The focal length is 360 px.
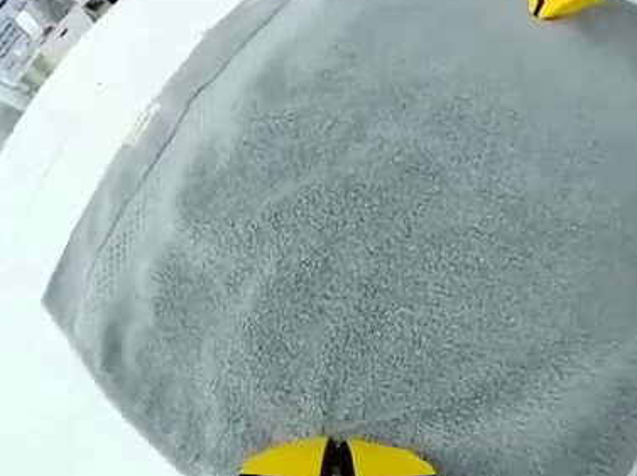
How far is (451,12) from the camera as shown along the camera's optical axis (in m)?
0.187

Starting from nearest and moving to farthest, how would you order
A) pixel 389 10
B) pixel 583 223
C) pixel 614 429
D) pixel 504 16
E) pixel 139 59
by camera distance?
1. pixel 614 429
2. pixel 583 223
3. pixel 504 16
4. pixel 389 10
5. pixel 139 59

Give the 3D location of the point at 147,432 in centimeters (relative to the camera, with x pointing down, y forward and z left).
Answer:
(9.4, 14.5, 8.8)

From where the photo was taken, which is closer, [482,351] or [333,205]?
[482,351]

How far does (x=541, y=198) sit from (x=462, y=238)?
0.038 m

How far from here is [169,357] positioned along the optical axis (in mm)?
155

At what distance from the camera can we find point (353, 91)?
0.588 ft

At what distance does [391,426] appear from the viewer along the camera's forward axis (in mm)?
106

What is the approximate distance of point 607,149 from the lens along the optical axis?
0.385ft

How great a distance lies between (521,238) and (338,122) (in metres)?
0.103

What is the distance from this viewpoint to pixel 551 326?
10.1 cm

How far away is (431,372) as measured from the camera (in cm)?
11.0

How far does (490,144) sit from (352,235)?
7.2 centimetres

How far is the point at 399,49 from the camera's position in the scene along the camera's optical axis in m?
0.184

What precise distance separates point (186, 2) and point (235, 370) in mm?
489

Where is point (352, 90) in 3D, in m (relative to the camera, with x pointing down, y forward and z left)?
(-0.080, 0.180, -0.017)

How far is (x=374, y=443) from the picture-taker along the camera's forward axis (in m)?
0.097

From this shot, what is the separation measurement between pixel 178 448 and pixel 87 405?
0.293 feet

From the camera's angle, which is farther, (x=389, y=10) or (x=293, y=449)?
(x=389, y=10)

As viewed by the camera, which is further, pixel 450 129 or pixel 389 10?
pixel 389 10

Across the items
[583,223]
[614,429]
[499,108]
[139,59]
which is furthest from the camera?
[139,59]

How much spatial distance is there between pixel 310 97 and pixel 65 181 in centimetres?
28.2

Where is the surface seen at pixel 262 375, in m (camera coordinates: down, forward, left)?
(0.053, 0.132, 0.023)
